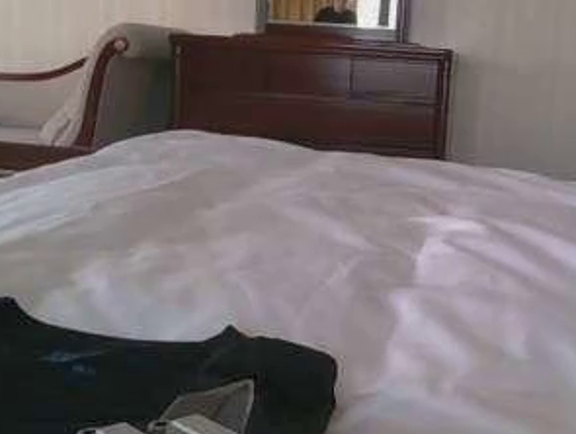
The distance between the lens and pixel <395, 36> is 340.0 centimeters.
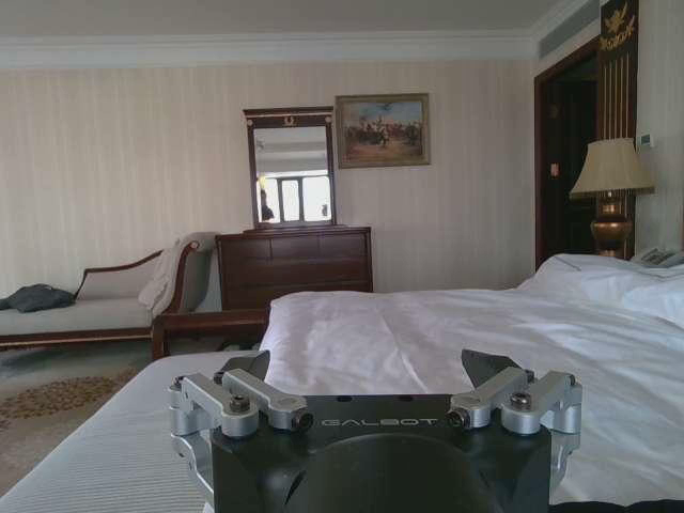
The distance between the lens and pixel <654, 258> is 217.4 centimeters.
